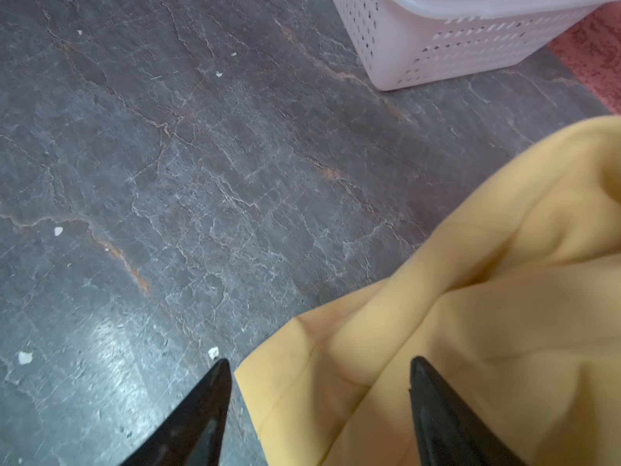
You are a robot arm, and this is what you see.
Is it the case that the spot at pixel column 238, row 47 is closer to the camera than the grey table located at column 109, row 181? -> No.
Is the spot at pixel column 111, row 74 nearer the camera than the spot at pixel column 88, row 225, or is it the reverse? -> The spot at pixel column 88, row 225.
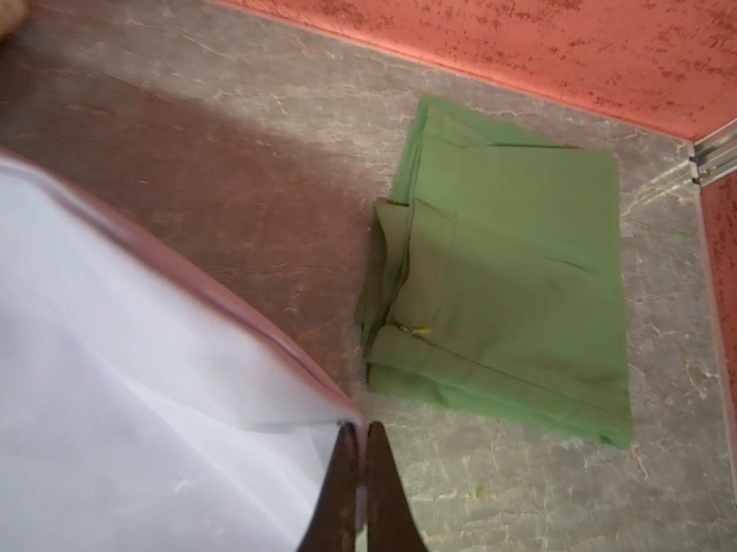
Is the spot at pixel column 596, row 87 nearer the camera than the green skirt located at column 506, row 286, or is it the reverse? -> The green skirt located at column 506, row 286.
